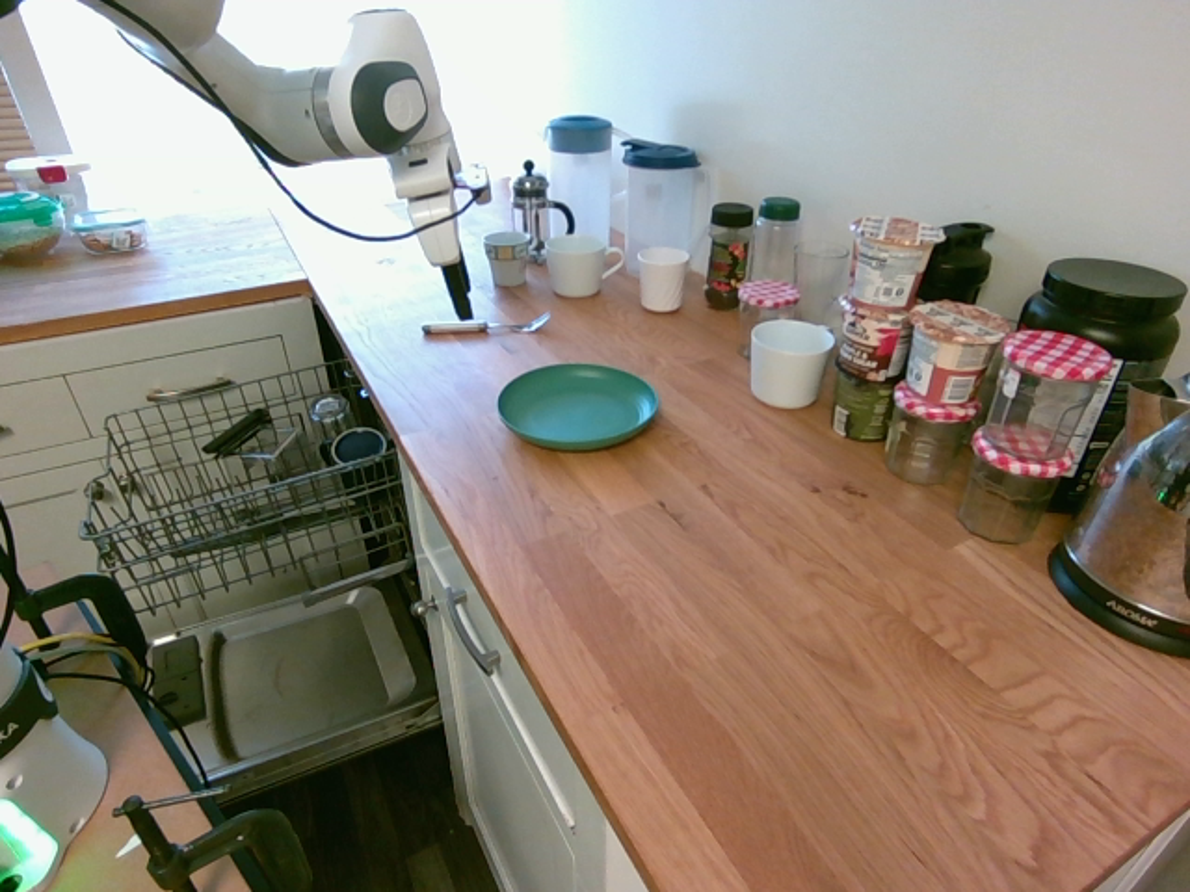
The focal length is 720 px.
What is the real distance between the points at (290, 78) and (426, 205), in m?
0.18
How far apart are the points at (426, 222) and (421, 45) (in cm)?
18.3
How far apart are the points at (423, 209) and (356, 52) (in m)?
0.16
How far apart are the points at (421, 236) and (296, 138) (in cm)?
15.6
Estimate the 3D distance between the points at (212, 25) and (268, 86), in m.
0.19
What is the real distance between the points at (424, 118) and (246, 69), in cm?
17.4
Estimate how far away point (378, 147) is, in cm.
73.2
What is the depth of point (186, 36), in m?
0.55
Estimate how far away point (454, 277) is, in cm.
89.4
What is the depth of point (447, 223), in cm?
81.4
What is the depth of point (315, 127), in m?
0.72
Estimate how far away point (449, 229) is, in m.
0.82
